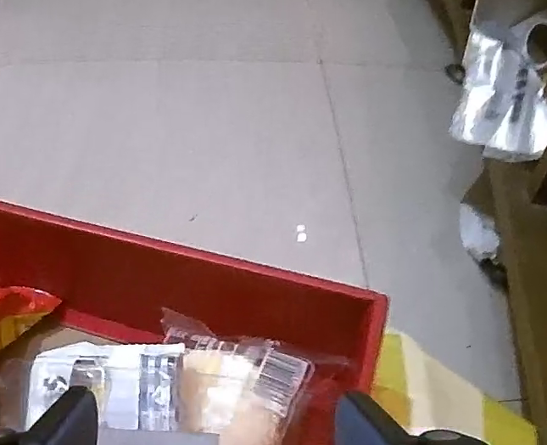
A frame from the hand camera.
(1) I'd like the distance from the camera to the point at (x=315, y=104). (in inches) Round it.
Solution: 35 in.
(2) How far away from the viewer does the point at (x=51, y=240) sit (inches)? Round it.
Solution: 11 in.
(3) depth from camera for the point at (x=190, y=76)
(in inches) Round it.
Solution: 36 in.
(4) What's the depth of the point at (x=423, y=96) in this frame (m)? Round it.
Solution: 0.93 m.
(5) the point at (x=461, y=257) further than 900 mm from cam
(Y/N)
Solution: N.
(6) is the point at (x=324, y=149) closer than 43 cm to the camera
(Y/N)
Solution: N.
